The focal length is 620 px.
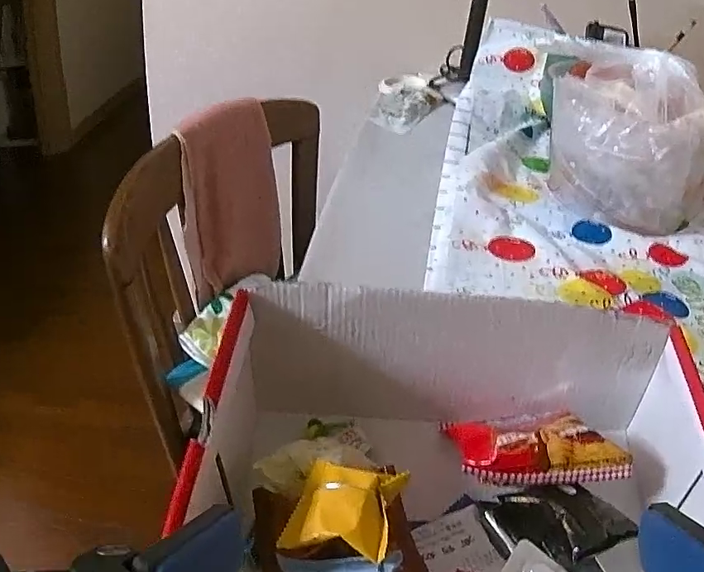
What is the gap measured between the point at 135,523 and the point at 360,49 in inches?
39.94

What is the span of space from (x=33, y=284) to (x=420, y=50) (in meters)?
1.390

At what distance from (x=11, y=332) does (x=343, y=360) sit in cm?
156.1

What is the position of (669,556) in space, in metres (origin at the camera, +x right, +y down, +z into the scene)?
(0.063, 0.053, 0.103)

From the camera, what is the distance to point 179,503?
25.2cm

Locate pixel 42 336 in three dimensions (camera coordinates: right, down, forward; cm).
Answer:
(-88.0, 11.7, 159.4)

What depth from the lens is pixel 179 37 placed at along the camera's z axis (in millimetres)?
1114

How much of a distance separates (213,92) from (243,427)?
950 mm

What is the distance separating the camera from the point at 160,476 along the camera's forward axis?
4.060 feet

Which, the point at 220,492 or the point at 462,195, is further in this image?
the point at 462,195

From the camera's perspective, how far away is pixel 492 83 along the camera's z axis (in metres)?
0.919

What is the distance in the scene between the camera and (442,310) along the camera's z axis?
37.5 cm

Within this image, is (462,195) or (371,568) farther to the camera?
(462,195)

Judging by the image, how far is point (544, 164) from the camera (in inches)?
30.97

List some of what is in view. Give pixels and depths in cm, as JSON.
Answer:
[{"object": "box", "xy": [450, 349], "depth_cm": 38.9}]

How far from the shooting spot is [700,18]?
0.947m

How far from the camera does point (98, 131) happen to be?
2.744 meters

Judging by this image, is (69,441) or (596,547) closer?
(596,547)
